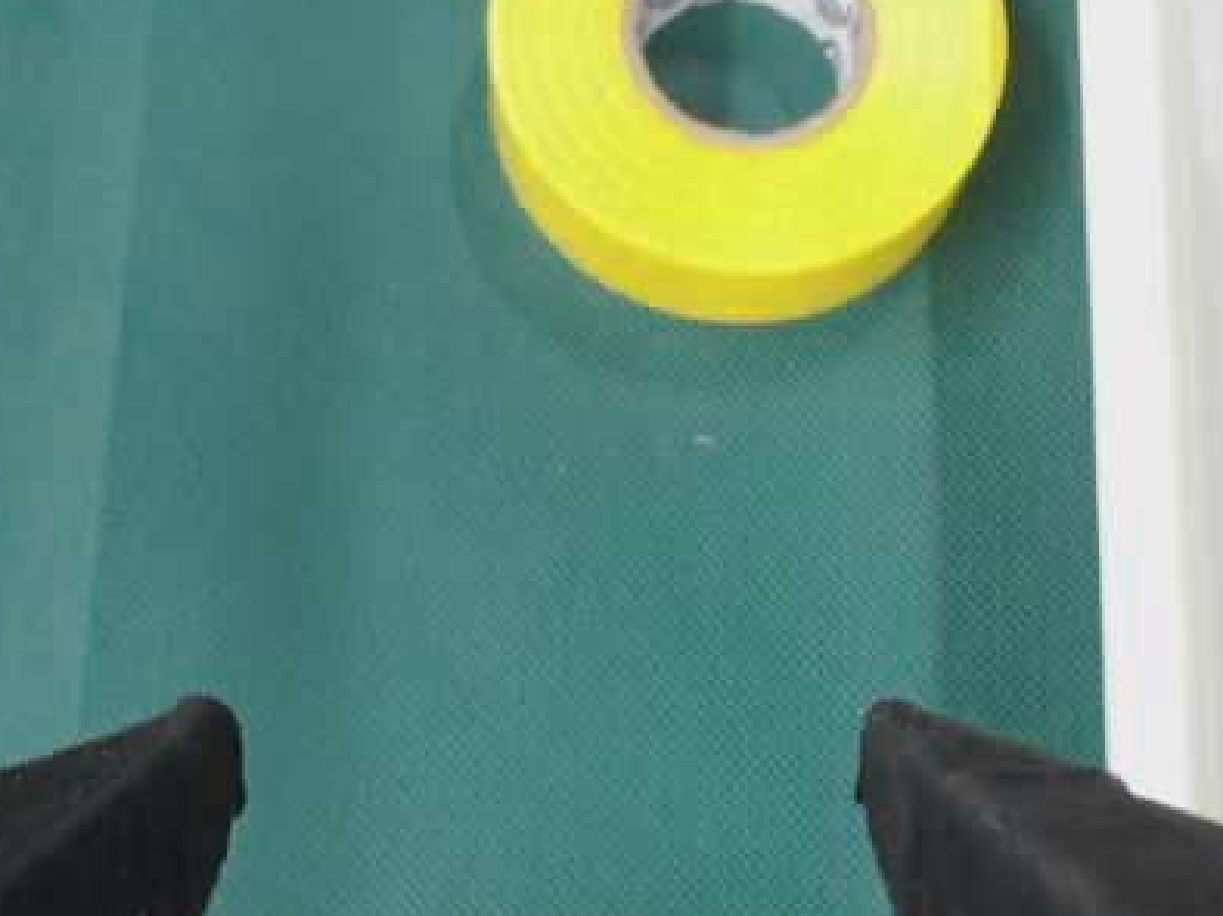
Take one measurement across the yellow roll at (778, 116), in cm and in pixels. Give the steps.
Real size ≈ 7.0 cm
Edge pixels: (495, 116), (994, 116)
Size in pixels = 994 - 495 = 499 px
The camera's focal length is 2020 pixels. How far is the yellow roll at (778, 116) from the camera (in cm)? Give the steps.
Depth = focal length * real size / size in pixels = 2020 * 7.0 / 499 = 28.3 cm
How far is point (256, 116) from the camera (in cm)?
29.8
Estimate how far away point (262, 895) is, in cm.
27.4
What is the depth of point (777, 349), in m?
0.29
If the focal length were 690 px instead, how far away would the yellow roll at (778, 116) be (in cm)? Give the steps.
Depth = focal length * real size / size in pixels = 690 * 7.0 / 499 = 9.7 cm
